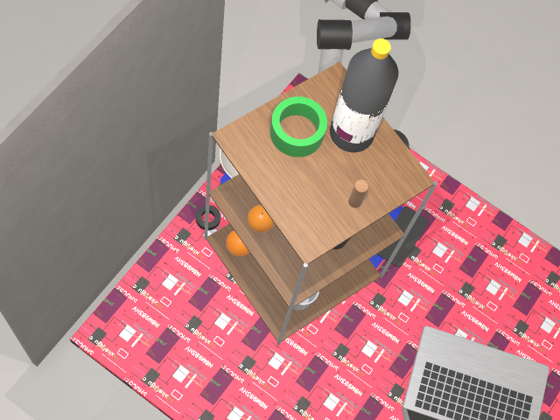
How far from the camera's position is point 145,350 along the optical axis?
2256 mm

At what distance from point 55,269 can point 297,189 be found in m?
1.12

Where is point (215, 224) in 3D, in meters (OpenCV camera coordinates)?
(-0.158, 0.035, 2.371)

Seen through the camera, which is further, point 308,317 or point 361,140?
point 308,317

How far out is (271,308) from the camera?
2.31 m

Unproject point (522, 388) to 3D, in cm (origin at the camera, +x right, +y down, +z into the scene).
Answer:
(57.5, 42.1, 229.0)

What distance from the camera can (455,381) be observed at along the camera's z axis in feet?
7.48

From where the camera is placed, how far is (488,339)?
2341 millimetres

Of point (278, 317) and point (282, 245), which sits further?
point (278, 317)

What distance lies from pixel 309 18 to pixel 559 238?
1251mm

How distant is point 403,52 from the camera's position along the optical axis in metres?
3.71

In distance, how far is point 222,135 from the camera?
72.99 inches

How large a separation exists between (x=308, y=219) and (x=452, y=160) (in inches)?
72.94

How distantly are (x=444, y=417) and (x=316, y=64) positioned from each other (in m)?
1.76

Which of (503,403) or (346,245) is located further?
(503,403)

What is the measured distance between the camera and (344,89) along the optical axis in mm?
1709

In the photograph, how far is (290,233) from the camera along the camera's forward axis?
178.9cm
